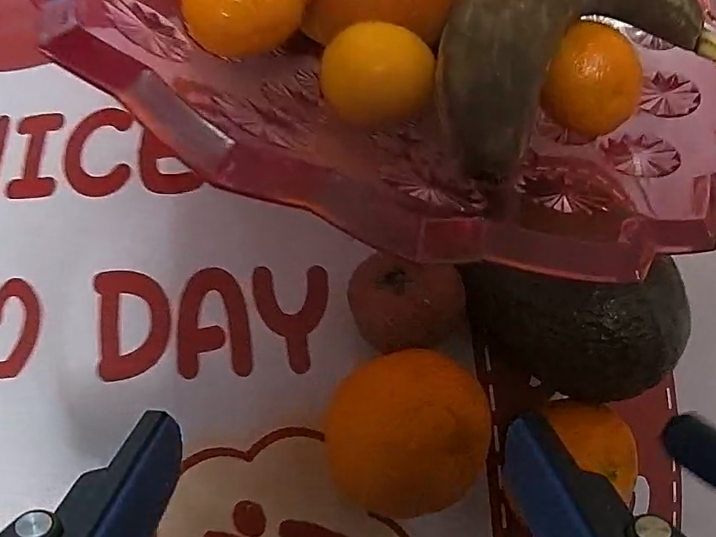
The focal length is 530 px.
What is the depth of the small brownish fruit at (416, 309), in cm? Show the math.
Physical size ~ 3.2 cm
Edge pixels: (347, 296), (462, 318)
Size in the image = sqrt((462 - 347)**2 + (318 - 296)**2) = 117 px
Distance = focal length * physical size / size in the image = 530 * 3.2 / 117 = 14.5 cm
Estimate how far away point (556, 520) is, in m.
0.084
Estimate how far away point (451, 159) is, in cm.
13.3
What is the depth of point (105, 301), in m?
0.144
